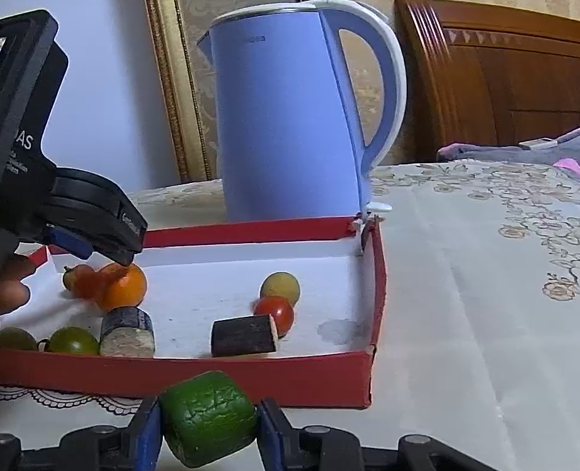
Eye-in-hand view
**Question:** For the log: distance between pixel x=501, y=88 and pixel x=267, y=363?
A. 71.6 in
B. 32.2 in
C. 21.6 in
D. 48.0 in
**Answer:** D.

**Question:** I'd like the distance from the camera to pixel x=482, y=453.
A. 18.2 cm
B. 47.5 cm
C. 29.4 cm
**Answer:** A.

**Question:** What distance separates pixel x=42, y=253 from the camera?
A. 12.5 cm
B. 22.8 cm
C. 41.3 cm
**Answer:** C.

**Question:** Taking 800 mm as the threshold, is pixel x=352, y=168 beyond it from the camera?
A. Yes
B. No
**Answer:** B.

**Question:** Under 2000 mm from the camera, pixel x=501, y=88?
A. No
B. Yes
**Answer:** B.

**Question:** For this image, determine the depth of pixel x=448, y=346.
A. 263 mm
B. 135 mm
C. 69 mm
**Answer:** A.

